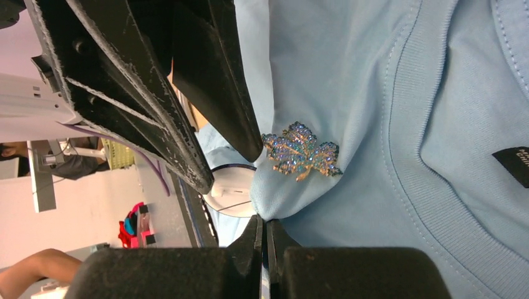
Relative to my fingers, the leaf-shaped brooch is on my right.
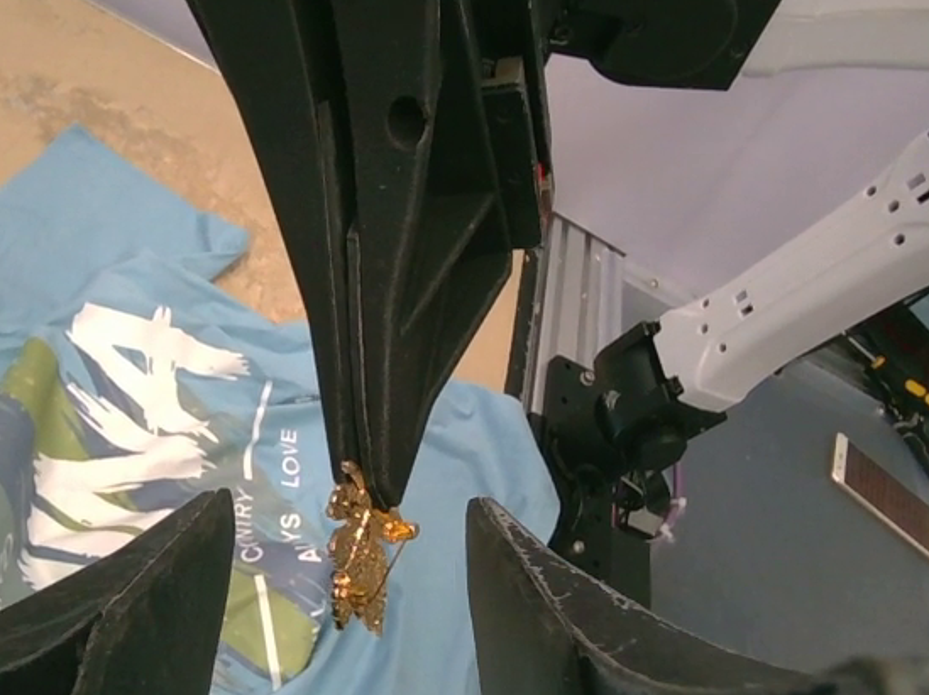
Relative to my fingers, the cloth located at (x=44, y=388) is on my left.
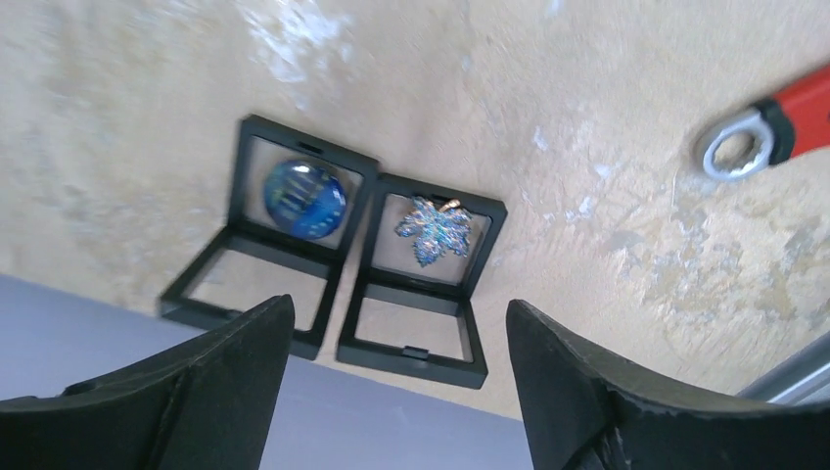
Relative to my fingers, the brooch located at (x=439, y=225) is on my right.
